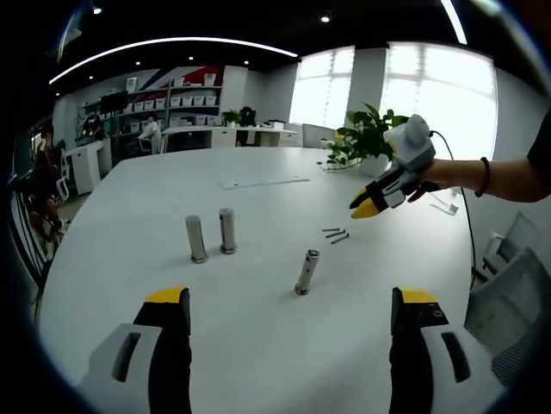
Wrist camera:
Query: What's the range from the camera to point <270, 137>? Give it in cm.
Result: About 348.2 centimetres
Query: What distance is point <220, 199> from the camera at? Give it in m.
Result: About 0.395 metres
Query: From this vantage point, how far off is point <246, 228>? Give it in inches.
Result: About 12.2 inches
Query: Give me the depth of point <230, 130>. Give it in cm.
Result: About 269.3 centimetres
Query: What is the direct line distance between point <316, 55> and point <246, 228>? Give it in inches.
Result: About 182.3 inches
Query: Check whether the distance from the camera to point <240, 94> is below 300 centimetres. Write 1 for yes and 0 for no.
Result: 0
